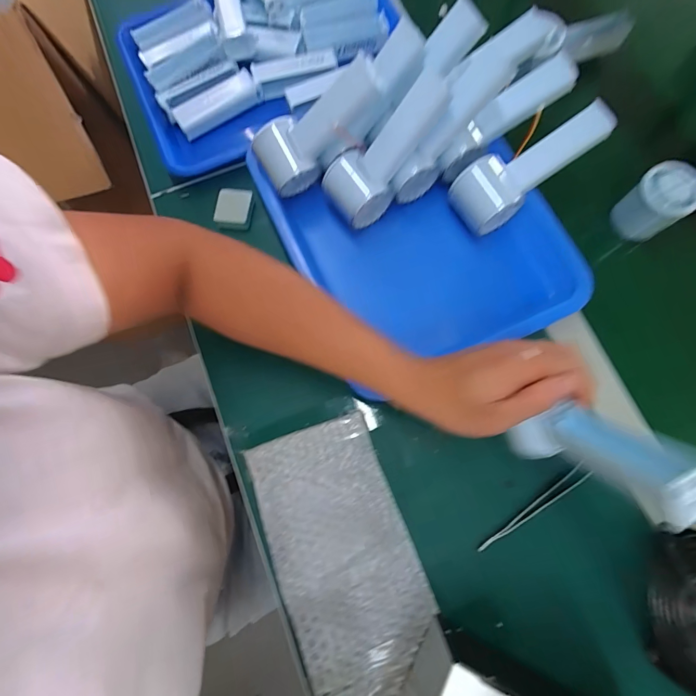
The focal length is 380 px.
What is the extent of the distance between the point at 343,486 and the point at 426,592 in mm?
117

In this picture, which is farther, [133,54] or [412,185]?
[133,54]

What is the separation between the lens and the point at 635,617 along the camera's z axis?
336 millimetres

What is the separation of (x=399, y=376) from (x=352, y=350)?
0.04 metres

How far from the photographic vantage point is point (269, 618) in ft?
3.49

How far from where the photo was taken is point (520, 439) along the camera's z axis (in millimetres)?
301

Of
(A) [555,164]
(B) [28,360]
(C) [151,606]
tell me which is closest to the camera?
(B) [28,360]

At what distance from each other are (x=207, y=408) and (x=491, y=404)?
0.39 metres

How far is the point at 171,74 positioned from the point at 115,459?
45.0cm

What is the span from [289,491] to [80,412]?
19.4 cm

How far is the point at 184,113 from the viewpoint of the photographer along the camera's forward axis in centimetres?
44.8

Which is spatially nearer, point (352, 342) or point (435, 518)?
point (352, 342)

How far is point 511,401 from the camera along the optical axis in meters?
0.27

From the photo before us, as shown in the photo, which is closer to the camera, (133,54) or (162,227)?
(162,227)

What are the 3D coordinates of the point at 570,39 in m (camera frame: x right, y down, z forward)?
(0.268, -0.370, 0.451)

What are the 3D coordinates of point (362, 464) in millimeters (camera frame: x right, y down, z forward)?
(14, 113, 364)

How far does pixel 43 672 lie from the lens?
0.17 meters

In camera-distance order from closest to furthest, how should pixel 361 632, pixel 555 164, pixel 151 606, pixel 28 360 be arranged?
pixel 28 360 → pixel 151 606 → pixel 361 632 → pixel 555 164

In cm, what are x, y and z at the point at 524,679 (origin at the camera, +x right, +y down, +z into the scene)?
(15.1, 28.4, 32.2)

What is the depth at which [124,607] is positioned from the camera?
231 mm

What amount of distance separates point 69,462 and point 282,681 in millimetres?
1090

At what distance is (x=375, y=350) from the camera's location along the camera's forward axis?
300 mm

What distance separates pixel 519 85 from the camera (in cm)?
38.4
